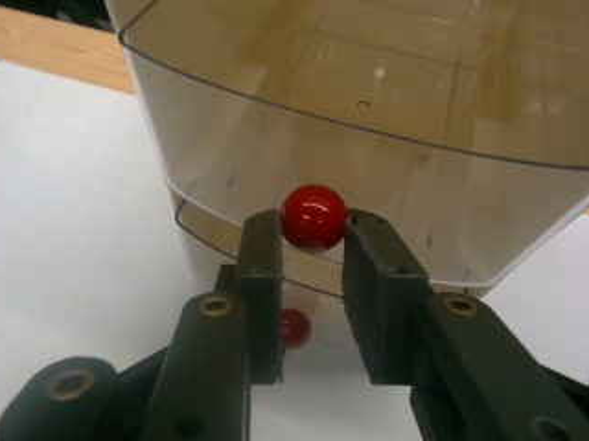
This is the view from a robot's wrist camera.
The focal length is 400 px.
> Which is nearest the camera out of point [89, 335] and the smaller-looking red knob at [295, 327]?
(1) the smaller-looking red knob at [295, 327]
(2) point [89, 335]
1
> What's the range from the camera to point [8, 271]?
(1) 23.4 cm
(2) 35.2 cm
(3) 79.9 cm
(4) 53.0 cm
1
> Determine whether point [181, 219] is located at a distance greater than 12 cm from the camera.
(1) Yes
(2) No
1
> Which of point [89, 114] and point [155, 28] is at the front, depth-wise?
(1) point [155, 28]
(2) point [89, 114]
1
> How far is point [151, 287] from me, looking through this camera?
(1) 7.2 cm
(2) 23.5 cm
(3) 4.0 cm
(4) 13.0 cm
2
